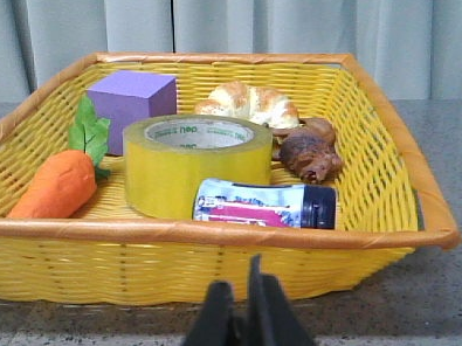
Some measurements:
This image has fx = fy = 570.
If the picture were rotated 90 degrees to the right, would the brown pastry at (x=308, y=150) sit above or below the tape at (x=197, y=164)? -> below
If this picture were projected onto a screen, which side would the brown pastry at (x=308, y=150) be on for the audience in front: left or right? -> right
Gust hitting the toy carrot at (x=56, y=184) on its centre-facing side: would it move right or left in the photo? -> left
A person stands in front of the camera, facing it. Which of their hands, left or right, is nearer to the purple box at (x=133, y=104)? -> right
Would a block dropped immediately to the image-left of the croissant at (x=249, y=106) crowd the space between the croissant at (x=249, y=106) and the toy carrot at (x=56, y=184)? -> yes
